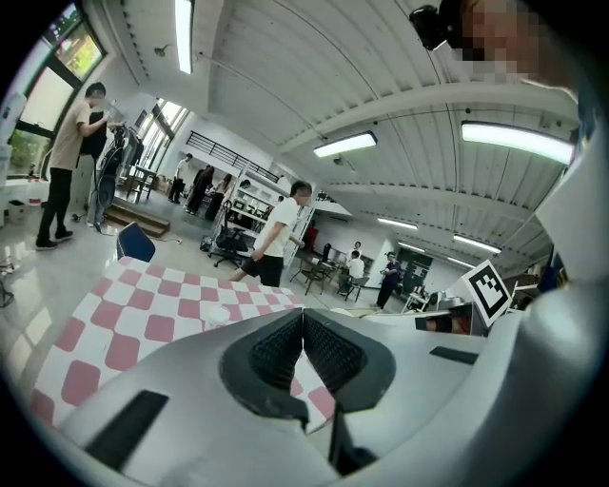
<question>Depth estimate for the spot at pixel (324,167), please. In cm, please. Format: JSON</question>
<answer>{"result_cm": 354.7}</answer>
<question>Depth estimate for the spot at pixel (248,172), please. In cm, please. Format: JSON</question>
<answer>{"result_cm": 270.1}</answer>
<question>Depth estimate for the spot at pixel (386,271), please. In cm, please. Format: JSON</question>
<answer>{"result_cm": 362.4}</answer>
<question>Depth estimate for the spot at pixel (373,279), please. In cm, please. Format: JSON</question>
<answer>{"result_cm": 554.7}</answer>
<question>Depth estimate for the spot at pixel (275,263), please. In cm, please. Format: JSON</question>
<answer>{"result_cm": 141.2}</answer>
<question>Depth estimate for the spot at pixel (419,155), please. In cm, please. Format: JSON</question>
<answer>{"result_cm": 164.3}</answer>
